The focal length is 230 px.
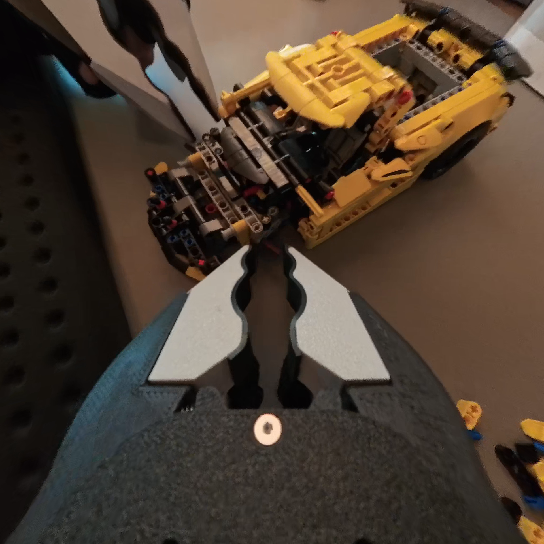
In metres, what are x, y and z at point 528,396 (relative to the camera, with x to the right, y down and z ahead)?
(0.155, 0.075, 0.138)

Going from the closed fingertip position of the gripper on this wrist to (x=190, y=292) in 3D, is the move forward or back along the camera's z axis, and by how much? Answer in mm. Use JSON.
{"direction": "back", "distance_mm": 56}

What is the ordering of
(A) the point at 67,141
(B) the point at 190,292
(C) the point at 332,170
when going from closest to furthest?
1. (B) the point at 190,292
2. (C) the point at 332,170
3. (A) the point at 67,141

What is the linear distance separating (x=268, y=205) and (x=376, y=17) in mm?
315

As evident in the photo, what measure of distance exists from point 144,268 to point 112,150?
0.117m

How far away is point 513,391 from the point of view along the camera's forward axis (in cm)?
13.9

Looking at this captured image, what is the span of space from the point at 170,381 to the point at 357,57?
18.3 centimetres

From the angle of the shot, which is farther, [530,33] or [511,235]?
[530,33]

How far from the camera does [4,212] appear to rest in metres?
0.151

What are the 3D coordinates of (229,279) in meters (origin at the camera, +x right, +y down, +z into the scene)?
(-0.019, 0.003, 0.102)

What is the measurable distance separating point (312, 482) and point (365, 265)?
0.470ft

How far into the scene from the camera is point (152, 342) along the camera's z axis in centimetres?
7.4

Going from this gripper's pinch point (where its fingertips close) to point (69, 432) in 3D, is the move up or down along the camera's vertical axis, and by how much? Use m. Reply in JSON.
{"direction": "down", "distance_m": 0.052}

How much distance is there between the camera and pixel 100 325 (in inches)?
5.23

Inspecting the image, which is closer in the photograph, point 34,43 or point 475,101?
point 475,101

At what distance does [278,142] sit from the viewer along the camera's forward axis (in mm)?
138

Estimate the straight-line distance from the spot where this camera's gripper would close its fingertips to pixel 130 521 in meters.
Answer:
0.130

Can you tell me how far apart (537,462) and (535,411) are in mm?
27

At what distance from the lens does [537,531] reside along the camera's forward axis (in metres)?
0.112

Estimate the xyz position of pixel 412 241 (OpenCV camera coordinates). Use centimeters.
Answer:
(10.6, -2.3, 17.2)

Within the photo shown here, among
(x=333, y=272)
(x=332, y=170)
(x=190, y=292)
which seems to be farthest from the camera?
(x=333, y=272)

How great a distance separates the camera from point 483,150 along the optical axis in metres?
0.203

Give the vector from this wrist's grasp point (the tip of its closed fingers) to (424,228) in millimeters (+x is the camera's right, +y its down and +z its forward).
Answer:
(118, -18, 23)

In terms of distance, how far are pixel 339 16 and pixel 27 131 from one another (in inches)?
13.50

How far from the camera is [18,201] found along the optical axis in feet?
0.506

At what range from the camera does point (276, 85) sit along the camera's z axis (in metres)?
0.126

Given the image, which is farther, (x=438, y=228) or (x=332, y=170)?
(x=438, y=228)
